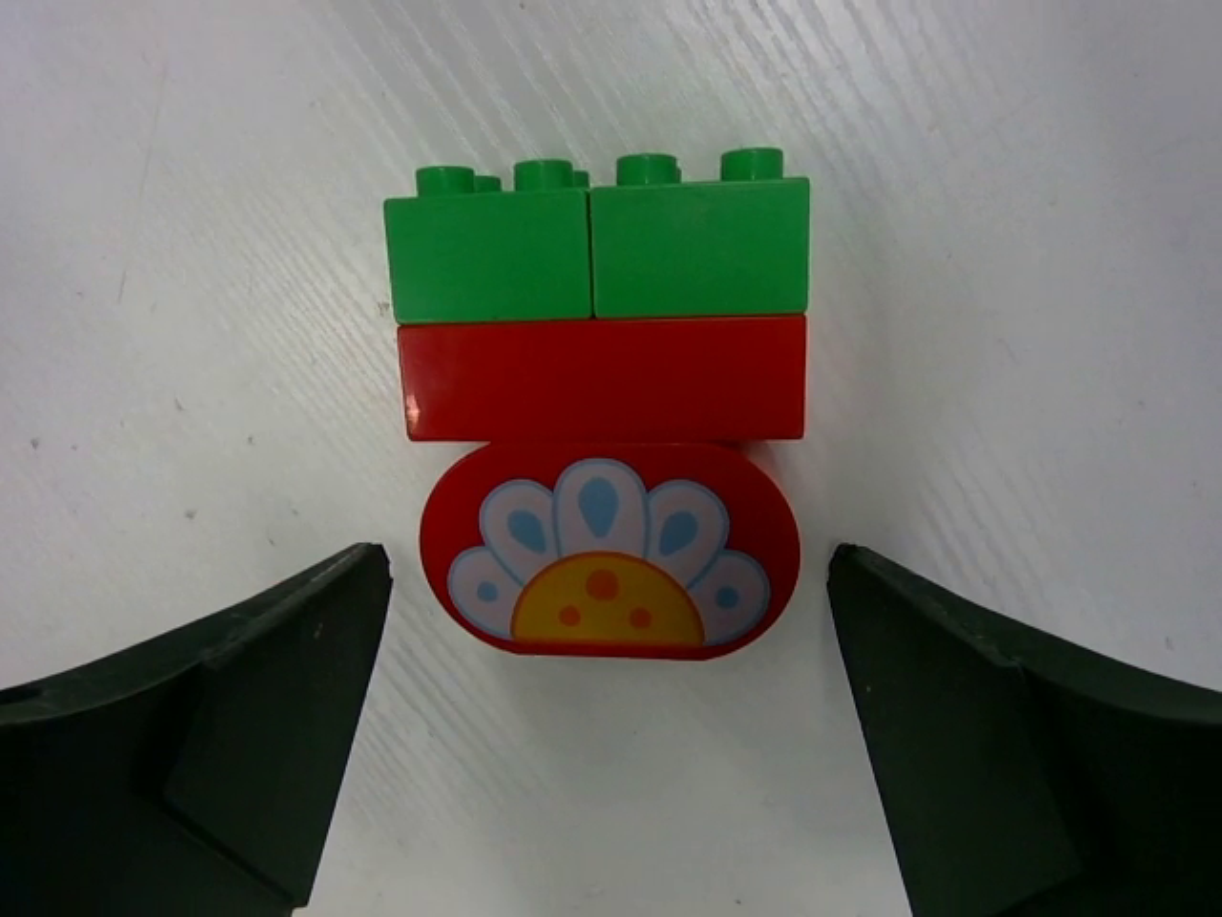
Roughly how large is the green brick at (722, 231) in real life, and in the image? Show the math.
Real size ~ 3.1 cm
Edges: (593, 234), (808, 230)
Size in pixels = sqrt((808 - 593)**2 + (234 - 230)**2) = 215 px
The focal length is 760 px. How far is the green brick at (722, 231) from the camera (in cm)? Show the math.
Depth = focal length * real size / size in pixels = 760 * 3.1 / 215 = 11.0 cm
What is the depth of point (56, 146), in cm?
14.9
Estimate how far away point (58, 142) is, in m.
0.15
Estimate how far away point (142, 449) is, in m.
0.17
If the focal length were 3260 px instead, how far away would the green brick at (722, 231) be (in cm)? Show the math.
Depth = focal length * real size / size in pixels = 3260 * 3.1 / 215 = 47.0 cm
